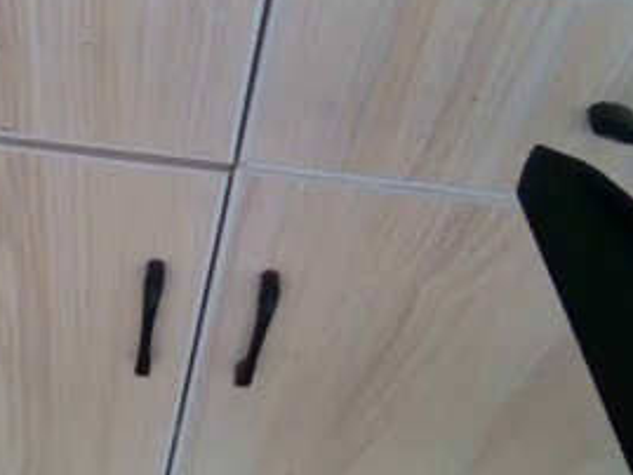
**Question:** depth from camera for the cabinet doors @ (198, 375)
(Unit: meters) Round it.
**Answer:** 0.57 m

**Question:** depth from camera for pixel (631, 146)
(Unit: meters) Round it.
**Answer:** 0.40 m

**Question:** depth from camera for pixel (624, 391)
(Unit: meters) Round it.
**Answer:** 0.11 m

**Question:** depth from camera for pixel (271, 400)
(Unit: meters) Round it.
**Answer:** 0.60 m

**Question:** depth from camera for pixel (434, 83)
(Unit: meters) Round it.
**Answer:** 0.37 m

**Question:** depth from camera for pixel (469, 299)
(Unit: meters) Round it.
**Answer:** 0.50 m

